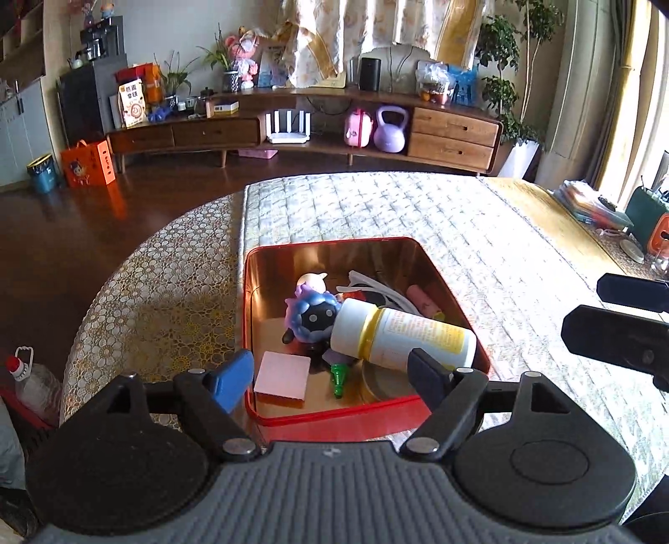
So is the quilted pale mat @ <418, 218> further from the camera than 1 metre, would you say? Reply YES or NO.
NO
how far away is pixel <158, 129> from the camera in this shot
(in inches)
About 62.6 inches
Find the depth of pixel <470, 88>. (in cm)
About 154.8 centimetres
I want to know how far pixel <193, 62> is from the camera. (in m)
About 1.576 metres
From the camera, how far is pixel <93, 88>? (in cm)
About 134.3 centimetres
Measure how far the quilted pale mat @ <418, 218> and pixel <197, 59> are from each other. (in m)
About 2.006 metres
